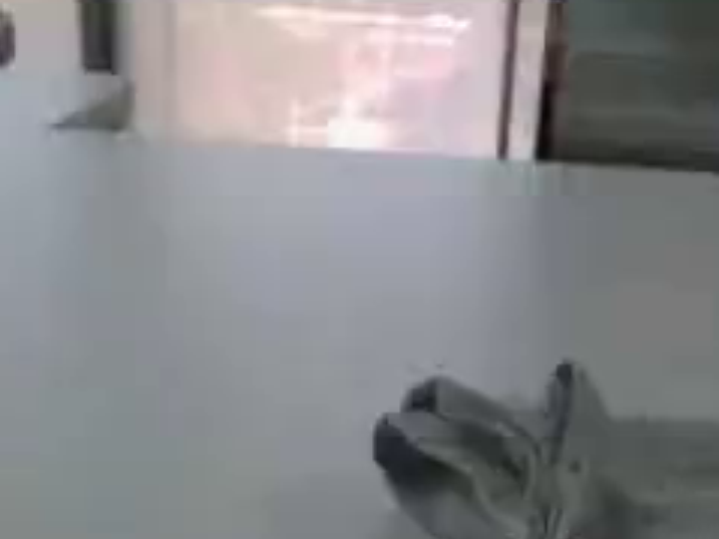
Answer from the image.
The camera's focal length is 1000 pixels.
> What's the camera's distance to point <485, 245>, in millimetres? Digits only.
466
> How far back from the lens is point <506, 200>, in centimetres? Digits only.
54.8
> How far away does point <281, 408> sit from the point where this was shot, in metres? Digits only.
0.310
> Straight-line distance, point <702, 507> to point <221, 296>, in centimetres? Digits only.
21.3
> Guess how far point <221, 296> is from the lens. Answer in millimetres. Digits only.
397
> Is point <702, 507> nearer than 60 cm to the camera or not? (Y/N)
Y
